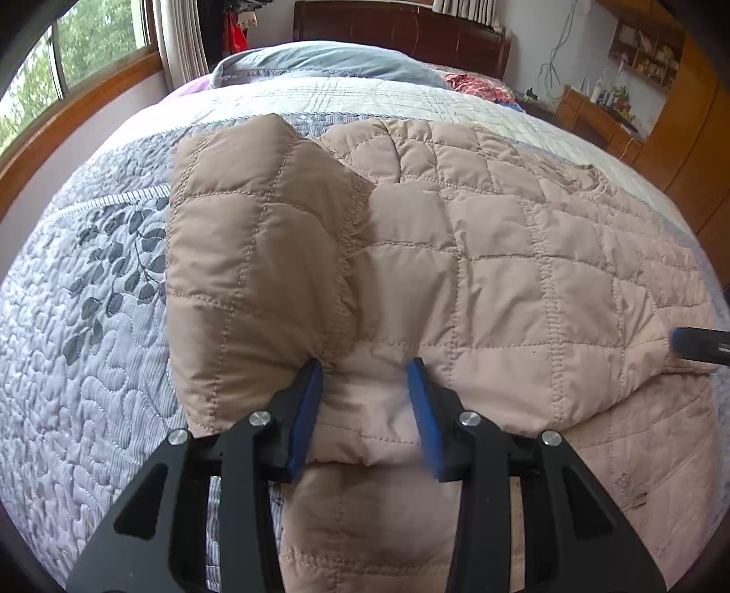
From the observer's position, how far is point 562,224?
145 millimetres

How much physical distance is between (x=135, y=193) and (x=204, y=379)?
0.25 meters

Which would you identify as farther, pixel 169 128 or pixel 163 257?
pixel 169 128

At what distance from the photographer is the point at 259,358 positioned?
3.88 inches

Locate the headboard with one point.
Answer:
(402, 32)

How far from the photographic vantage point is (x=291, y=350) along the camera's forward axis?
0.355ft

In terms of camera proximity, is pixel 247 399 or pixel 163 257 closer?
pixel 247 399

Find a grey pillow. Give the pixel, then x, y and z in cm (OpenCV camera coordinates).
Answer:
(329, 59), at (-10.0, -64.1, 54.0)

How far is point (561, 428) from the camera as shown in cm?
10.0

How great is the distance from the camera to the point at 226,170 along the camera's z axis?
0.10m

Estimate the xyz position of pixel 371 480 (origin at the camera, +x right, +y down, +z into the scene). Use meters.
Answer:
(0.002, 0.076, 0.101)

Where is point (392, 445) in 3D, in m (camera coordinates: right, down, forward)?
(0.010, 0.058, 0.102)

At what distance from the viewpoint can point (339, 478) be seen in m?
0.10

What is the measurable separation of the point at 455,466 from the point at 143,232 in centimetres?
25.2

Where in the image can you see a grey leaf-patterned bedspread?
(105,319)

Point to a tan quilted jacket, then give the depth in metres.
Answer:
(502, 283), 0.127 metres

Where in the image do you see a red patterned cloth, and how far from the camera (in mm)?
[474,84], 1034 mm

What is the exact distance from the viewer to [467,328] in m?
0.12

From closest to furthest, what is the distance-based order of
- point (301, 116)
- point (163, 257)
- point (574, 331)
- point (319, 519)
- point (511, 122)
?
point (319, 519)
point (574, 331)
point (163, 257)
point (301, 116)
point (511, 122)

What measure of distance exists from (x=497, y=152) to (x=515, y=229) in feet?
0.42

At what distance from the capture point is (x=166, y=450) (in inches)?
2.20

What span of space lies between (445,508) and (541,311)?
0.10 metres
